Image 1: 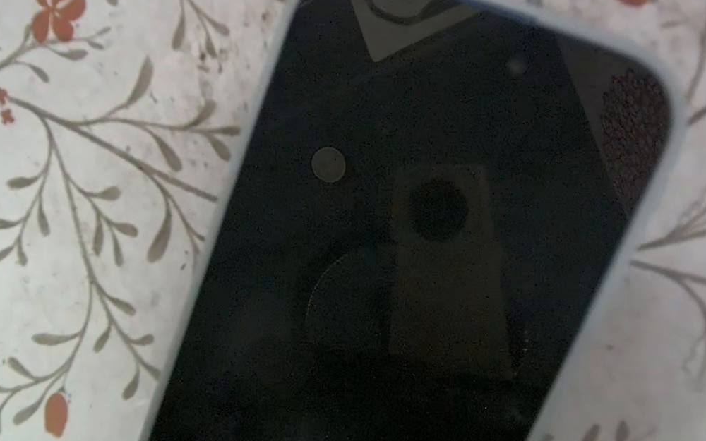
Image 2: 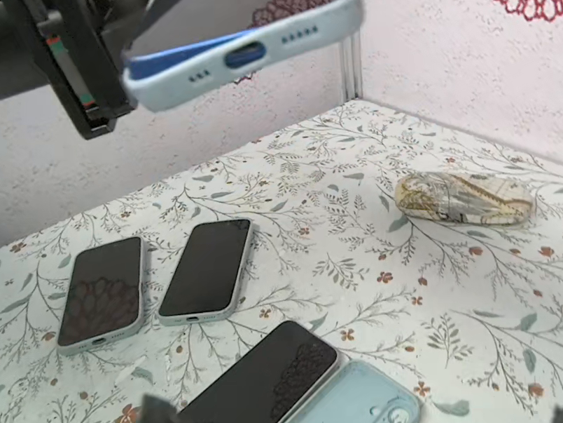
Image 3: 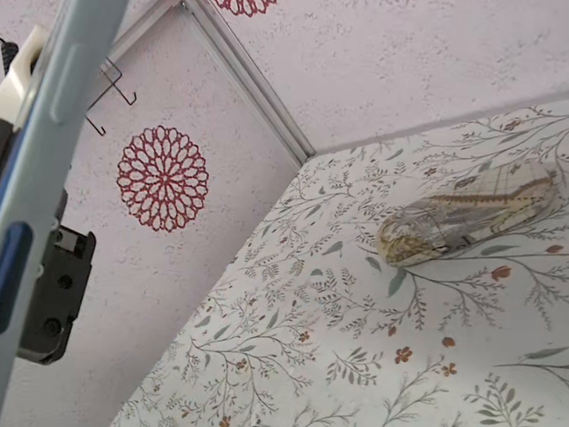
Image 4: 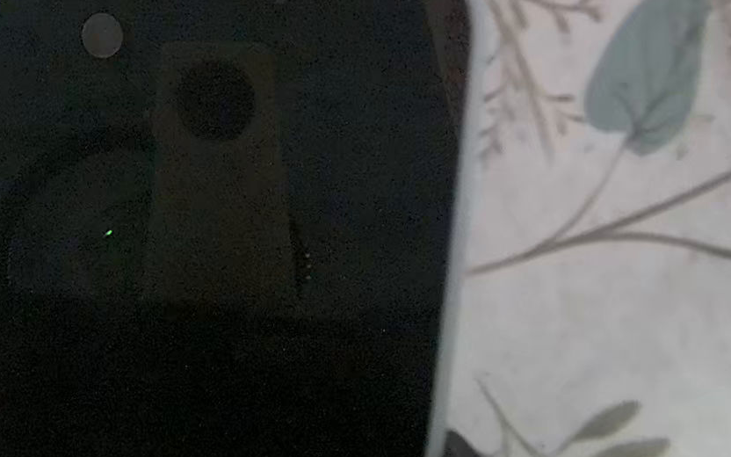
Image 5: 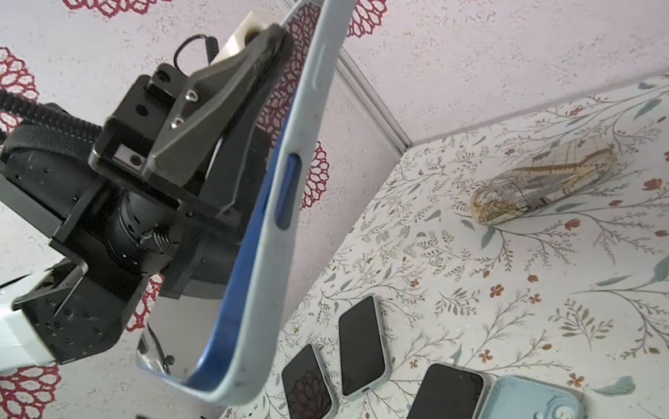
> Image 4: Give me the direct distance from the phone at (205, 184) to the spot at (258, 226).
1.0 cm
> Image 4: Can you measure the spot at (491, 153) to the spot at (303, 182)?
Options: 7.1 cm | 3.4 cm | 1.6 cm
3.4 cm
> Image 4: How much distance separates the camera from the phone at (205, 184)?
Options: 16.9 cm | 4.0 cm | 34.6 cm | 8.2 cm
8.2 cm
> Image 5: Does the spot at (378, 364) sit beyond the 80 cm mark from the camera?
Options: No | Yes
No
